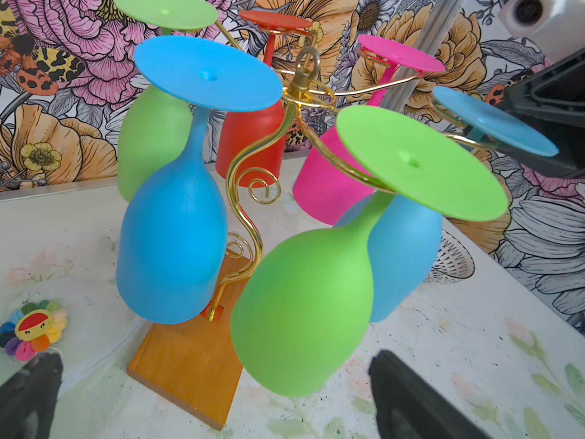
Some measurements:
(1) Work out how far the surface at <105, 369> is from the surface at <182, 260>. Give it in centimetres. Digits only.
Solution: 25.0
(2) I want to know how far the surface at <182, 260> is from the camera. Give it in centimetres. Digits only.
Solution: 19.7
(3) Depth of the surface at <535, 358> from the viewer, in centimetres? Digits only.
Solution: 63.0
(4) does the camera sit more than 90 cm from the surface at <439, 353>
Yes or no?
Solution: no
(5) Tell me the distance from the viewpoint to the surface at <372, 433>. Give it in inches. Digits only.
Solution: 17.1
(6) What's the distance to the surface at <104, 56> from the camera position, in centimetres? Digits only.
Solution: 41.5
